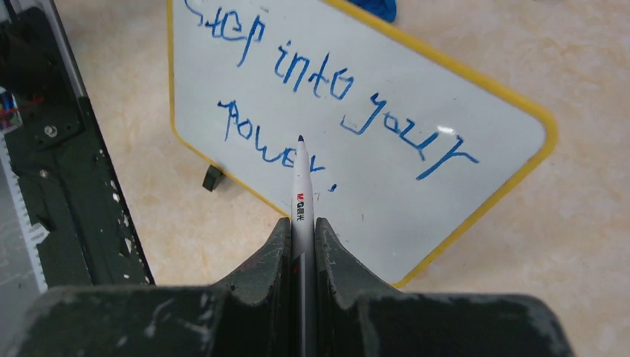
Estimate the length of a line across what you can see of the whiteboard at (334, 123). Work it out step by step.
Actual span ≈ 29.6 cm
Edge pixels: (169, 34), (488, 207)
Apparent span = √((488 - 169)² + (207 - 34)²) = 363 px
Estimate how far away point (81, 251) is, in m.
0.379
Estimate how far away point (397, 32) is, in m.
0.190
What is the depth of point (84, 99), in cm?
41.4
